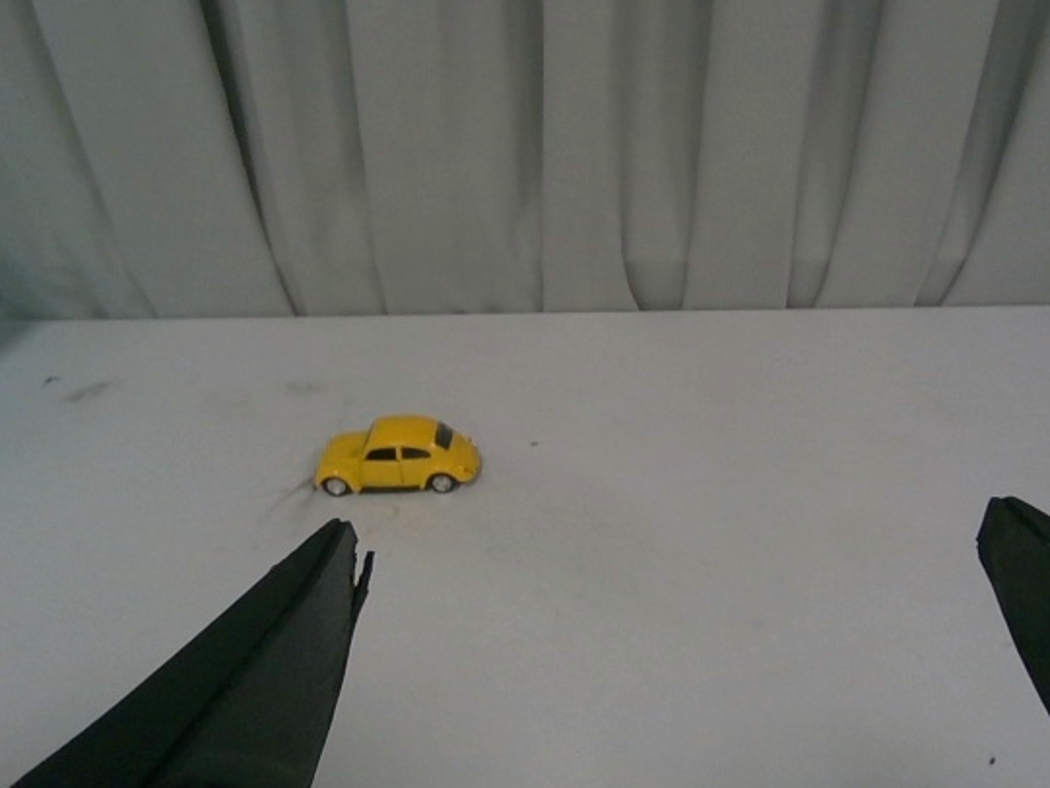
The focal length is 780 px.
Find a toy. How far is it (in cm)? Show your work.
Position in the image: (408, 453)
Opposite edges: (322, 457), (477, 452)
Apparent span = √((477 - 322)² + (457 - 452)²) = 155 px
Real span ≈ 9.6 cm
Depth = focal length · real span / apparent span = 780 · 9.6 / 155 = 48.3 cm
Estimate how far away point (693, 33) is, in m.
0.567
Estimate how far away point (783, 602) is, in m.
0.421
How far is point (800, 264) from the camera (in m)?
0.665
